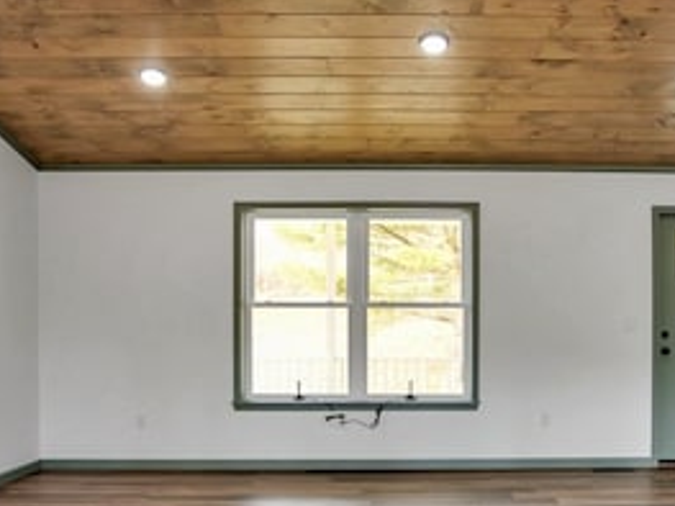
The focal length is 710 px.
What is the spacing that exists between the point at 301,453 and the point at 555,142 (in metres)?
3.06

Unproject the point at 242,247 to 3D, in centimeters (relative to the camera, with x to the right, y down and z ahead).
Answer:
(-70, -1, 577)

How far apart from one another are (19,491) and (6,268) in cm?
158

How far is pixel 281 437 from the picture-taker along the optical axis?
18.2 feet

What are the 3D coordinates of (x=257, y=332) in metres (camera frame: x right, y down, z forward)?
(-0.60, 0.65, 5.76)

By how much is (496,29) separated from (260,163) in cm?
228

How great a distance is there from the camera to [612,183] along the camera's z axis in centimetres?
548

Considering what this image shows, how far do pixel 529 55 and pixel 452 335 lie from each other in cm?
222

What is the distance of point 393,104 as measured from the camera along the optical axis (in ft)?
16.1

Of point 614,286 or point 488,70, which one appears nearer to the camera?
point 488,70

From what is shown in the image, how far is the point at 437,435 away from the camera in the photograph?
5419mm

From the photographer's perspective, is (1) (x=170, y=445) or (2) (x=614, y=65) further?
(1) (x=170, y=445)

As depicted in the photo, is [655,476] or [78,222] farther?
[78,222]

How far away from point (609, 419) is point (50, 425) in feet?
14.3

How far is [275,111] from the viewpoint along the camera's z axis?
5095 millimetres

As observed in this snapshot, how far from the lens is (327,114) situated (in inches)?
200

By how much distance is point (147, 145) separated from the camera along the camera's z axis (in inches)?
222

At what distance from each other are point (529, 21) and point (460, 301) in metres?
2.26

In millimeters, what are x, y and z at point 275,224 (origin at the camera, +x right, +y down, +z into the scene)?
(-450, -196, 5835)

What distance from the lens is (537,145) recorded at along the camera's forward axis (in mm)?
5275

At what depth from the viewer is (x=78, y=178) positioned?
593 cm
